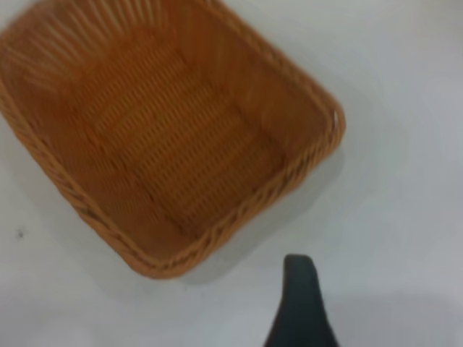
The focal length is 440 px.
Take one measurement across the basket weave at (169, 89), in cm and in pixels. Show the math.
Real size: about 20.1 cm
Edge pixels: (63, 196), (239, 20)
Size in pixels = sqrt((239 - 63)^2 + (196 - 20)^2) = 249 px
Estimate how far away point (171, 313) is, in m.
0.383
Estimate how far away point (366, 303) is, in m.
0.366
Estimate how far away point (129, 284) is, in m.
0.396
